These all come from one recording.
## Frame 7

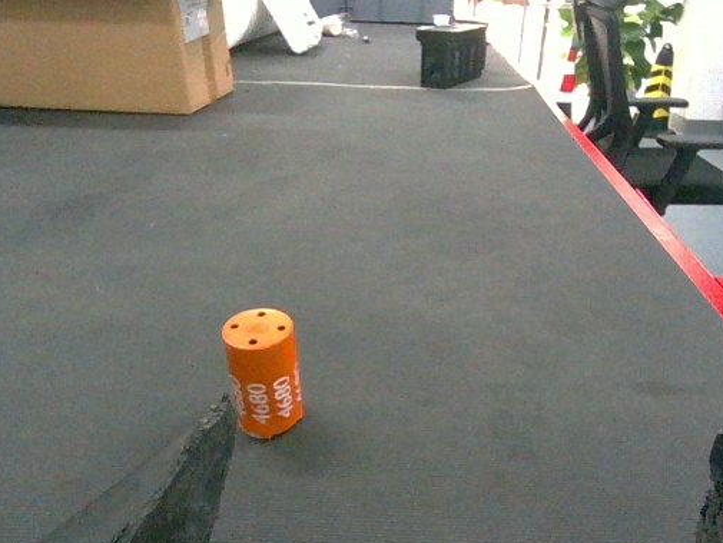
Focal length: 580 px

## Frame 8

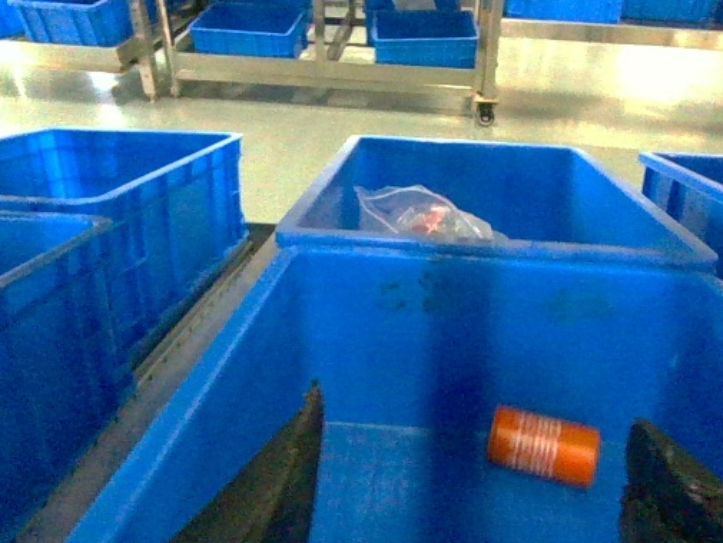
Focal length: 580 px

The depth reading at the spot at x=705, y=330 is 0.378 m.
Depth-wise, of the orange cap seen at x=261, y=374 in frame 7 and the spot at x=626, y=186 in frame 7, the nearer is the orange cap seen at x=261, y=374 in frame 7.
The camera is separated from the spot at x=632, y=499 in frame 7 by 0.341 m.
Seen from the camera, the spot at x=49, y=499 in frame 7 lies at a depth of 0.353 m.
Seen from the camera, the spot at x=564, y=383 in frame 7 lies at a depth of 0.439 m.
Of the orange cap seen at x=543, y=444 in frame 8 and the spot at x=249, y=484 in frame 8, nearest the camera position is the spot at x=249, y=484 in frame 8.
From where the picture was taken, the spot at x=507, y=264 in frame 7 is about 0.626 m away.
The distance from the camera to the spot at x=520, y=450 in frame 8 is 0.401 m.
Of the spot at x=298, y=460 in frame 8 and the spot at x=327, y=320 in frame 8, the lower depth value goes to the spot at x=298, y=460 in frame 8.
